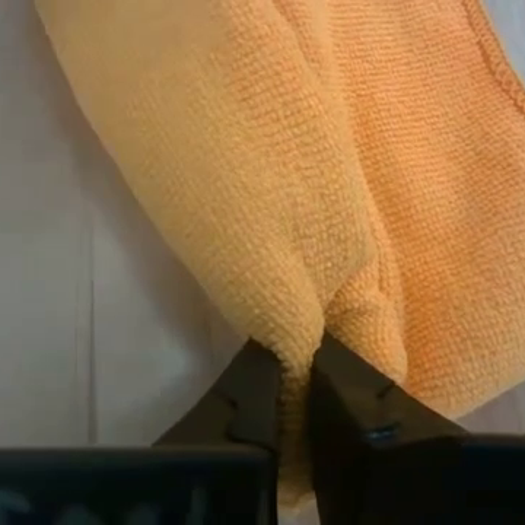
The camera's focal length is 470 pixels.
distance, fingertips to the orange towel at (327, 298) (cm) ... 1.8
